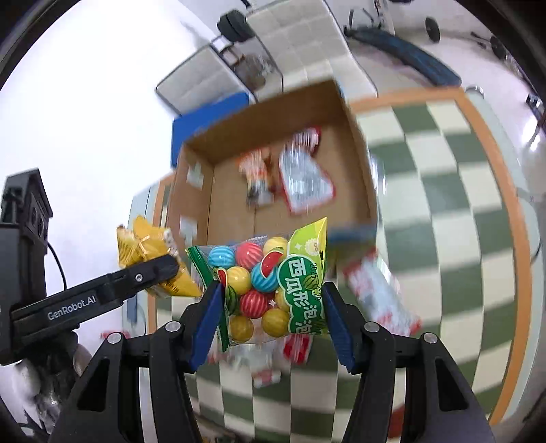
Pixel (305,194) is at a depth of 32.4 cm.
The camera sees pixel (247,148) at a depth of 41.6 cm.
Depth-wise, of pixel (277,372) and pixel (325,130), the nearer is pixel (277,372).
